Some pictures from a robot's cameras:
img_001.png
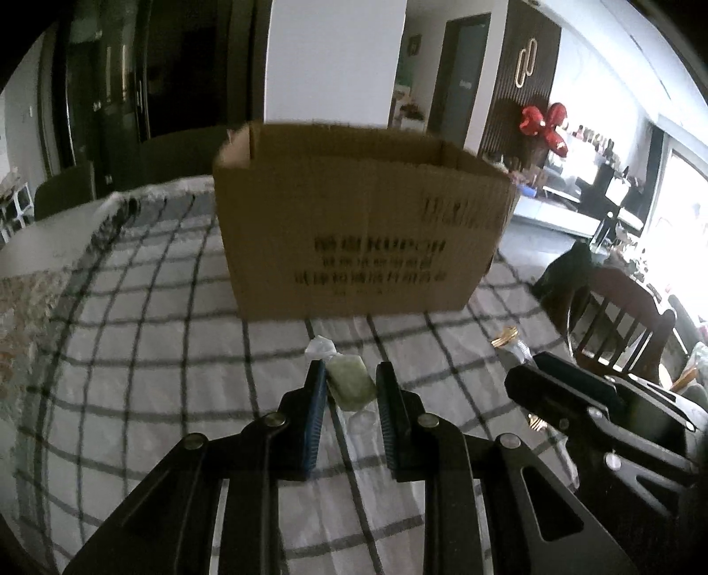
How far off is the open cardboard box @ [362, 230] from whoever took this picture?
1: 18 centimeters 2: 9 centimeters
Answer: 1
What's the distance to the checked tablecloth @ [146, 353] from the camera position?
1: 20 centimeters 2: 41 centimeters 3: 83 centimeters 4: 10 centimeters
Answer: 1
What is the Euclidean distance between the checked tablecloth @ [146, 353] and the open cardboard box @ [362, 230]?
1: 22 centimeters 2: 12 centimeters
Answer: 1
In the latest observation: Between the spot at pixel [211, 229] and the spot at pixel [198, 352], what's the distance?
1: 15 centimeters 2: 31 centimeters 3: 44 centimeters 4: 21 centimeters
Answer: 4
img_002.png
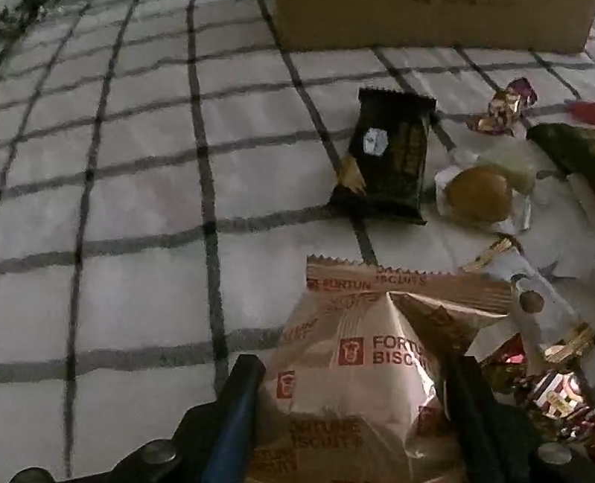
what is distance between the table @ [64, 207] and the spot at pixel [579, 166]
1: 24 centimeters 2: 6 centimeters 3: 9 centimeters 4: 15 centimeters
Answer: 1
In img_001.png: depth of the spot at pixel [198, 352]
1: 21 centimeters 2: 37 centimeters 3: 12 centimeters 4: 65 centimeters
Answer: 1
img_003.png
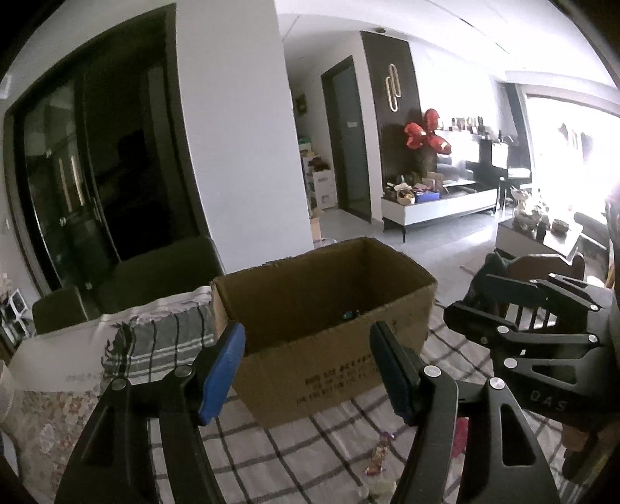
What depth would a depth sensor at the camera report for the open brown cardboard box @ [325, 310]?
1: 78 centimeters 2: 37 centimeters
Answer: 2
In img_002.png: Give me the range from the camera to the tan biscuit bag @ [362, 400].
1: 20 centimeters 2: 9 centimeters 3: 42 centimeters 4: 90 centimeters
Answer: 2
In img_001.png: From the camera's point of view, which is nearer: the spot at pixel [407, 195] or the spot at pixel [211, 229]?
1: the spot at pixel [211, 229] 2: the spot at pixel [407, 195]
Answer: 2
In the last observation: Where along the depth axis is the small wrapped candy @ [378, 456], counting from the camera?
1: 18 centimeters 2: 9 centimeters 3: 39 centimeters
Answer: 1
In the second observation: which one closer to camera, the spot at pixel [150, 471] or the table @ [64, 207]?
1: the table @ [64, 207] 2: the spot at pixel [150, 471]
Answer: 2
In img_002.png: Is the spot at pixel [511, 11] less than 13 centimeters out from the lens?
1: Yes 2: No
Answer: 2
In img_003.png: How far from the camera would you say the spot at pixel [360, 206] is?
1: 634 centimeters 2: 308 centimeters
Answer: 2
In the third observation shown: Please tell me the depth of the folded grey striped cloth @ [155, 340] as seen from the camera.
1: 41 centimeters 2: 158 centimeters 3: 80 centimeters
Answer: 1
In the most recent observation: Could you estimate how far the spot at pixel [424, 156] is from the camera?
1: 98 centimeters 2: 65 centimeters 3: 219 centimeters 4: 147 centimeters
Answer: 3
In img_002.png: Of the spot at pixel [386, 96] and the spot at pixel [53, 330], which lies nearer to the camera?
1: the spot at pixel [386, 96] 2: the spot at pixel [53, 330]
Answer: 2
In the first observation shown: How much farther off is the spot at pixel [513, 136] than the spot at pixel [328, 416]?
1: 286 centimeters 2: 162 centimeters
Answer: 2
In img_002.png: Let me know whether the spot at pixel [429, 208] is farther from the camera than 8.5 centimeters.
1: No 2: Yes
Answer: 2
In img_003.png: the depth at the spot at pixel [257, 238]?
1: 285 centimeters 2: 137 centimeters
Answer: 2
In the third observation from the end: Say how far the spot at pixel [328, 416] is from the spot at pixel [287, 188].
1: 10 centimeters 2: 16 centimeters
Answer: 2
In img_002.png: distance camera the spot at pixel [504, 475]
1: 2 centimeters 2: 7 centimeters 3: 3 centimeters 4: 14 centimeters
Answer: 2
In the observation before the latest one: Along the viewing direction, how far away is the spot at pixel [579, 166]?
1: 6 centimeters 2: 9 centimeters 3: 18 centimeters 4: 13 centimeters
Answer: 3
